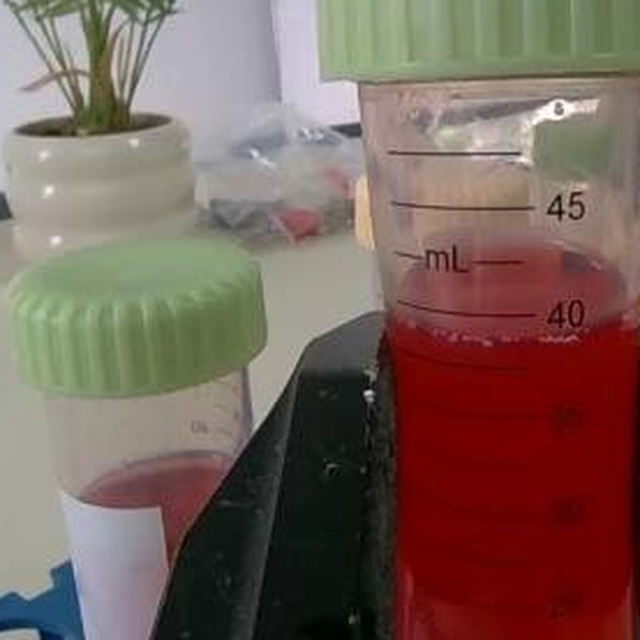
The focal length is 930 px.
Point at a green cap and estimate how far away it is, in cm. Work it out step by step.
Location: (146, 317)
Opposite edges: (13, 332), (261, 304)
Span in the image = sqrt((261 - 13)**2 + (332 - 304)**2) = 250 px
Physical span ~ 3.3 cm
Depth = focal length * physical span / span in the image = 930 * 3.3 / 250 = 12.3 cm
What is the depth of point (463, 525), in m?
0.082
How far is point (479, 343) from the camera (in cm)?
7.7
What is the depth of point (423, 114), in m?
0.075
